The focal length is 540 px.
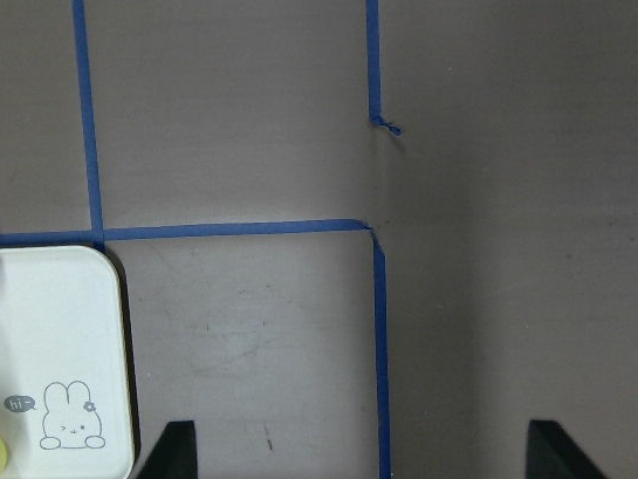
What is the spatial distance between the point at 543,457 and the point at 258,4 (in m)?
0.404

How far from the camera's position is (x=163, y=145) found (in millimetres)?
456

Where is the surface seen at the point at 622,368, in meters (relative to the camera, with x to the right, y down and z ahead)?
(0.263, 0.112, 0.467)

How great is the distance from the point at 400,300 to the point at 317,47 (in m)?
0.222

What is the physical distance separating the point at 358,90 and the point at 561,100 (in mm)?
166

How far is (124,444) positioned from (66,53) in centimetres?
34.1

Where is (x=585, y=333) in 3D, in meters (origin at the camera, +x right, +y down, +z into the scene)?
(0.229, 0.081, 0.464)

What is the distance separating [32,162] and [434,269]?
0.353 meters

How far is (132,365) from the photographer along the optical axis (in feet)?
1.578

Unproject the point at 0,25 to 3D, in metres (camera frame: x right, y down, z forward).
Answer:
(-0.263, -0.177, 0.448)

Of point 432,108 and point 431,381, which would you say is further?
point 431,381

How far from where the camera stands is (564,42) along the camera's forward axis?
17.13 inches

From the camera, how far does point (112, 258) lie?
0.470m

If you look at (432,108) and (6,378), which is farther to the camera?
(6,378)

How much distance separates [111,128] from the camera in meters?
0.456

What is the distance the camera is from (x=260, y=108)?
0.450 meters

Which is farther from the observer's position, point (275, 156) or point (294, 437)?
point (294, 437)

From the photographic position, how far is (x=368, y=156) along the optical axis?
45.1 cm

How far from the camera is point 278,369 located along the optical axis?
1.567ft

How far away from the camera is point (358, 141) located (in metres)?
0.450

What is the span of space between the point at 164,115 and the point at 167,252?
0.378 feet
